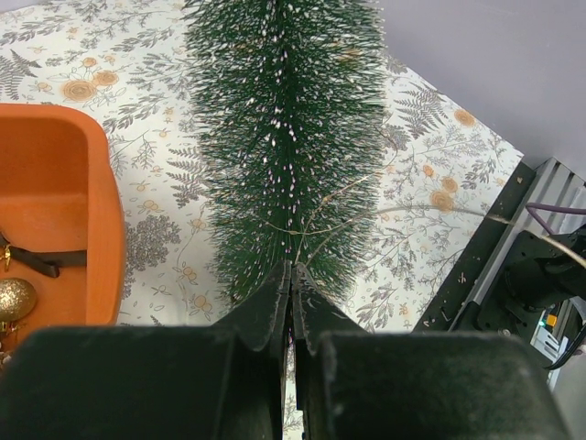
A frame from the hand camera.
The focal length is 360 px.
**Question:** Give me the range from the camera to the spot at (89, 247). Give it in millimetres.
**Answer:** 268 millimetres.

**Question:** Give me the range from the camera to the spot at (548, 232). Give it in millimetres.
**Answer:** 552 millimetres.

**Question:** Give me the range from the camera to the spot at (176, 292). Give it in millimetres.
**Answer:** 375 millimetres.

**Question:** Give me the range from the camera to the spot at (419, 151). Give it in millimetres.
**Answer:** 574 millimetres.

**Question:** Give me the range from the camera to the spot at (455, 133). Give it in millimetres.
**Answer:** 620 millimetres.

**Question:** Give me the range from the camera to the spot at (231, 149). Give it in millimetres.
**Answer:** 187 millimetres.

